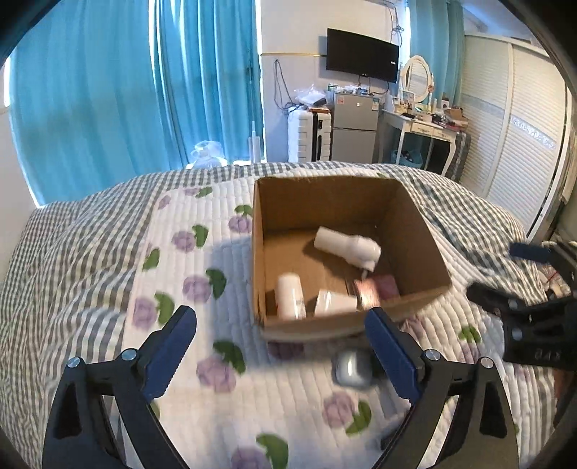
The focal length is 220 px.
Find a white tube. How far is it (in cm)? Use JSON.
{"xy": [290, 296], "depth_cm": 26.6}
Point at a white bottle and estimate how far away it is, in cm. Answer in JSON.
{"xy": [346, 245], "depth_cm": 30.9}
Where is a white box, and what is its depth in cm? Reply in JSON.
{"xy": [334, 303], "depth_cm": 26.6}
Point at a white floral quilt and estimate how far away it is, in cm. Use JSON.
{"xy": [202, 281], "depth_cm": 29.4}
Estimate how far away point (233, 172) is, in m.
0.492
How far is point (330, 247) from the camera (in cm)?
32.0
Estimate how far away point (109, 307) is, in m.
0.222
